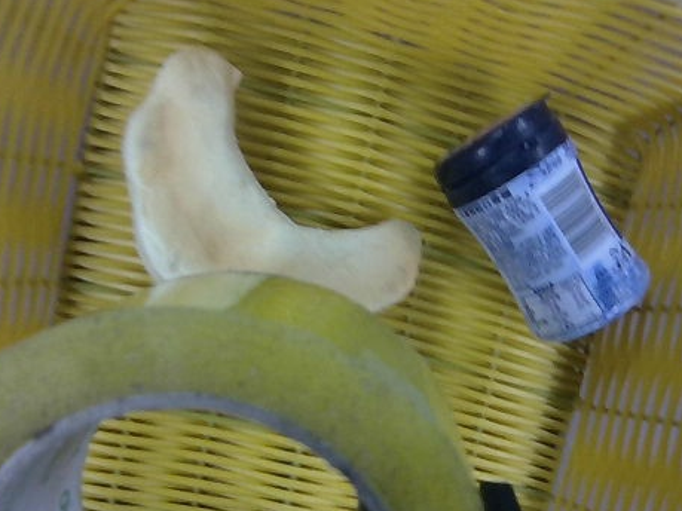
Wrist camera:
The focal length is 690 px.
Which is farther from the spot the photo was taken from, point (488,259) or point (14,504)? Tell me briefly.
The farther one is point (488,259).

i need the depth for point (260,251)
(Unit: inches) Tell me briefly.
Its depth is about 9.5 inches.

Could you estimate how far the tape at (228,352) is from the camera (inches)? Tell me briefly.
It's roughly 4.7 inches from the lens.

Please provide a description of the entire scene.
The photo looks down into a yellow woven container holding a pale, cream-coloured curved object and a small container with a dark lid and a printed label bearing a barcode. In the lower left, a large yellow-green ring-shaped object lies close to the camera, with another rounded yellow-green shape partly visible behind it.

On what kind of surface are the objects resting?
The objects are resting inside a yellow woven basket.

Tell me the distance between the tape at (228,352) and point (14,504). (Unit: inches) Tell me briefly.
About 2.4 inches, straight-line.

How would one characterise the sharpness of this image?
Somewhat soft and slightly blurred.

